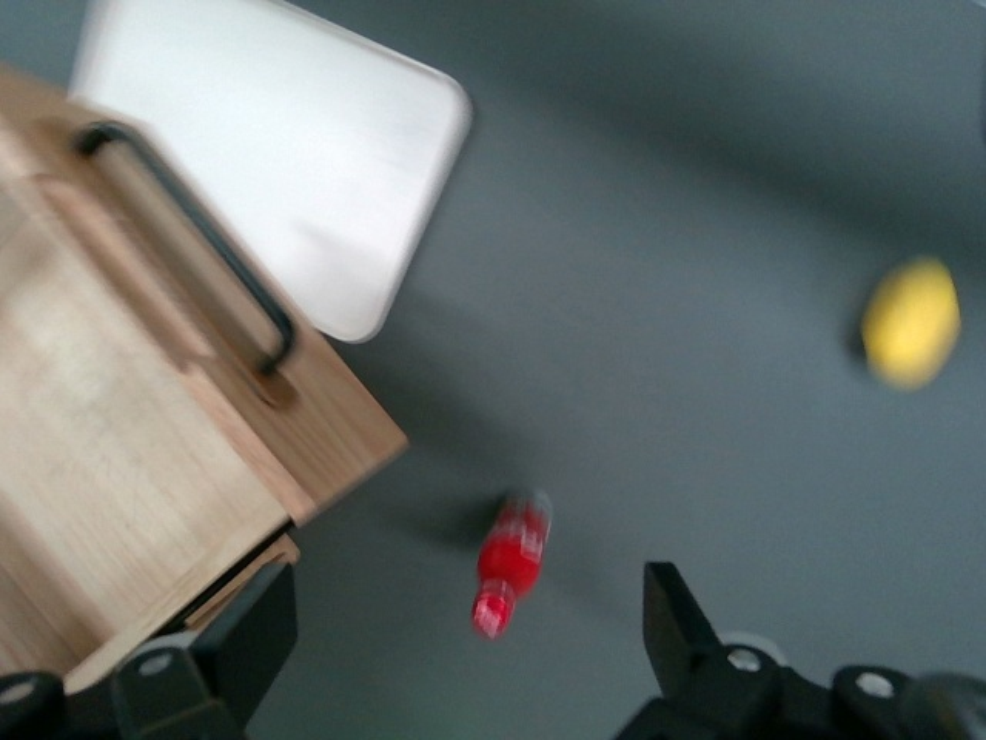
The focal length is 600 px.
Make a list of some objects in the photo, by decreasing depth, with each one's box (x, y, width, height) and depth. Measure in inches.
- white tray: [72, 0, 398, 341]; 22.6 in
- yellow lemon: [861, 257, 99, 133]; 18.5 in
- red bottle: [473, 492, 79, 148]; 18.3 in

